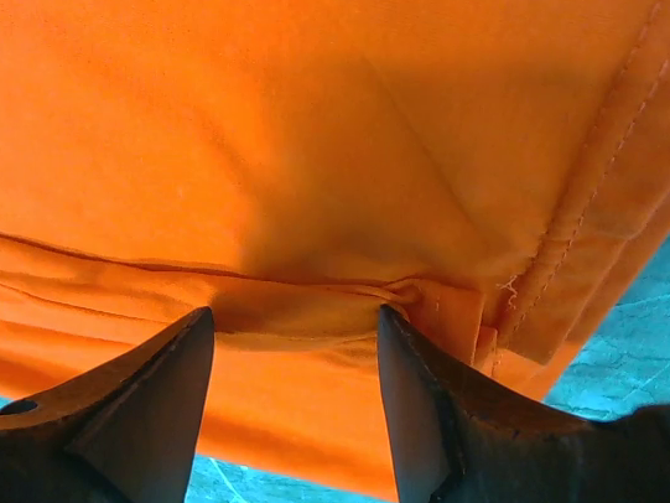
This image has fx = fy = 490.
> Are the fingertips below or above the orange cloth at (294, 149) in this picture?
below
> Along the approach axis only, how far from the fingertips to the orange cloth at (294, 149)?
0.011 metres
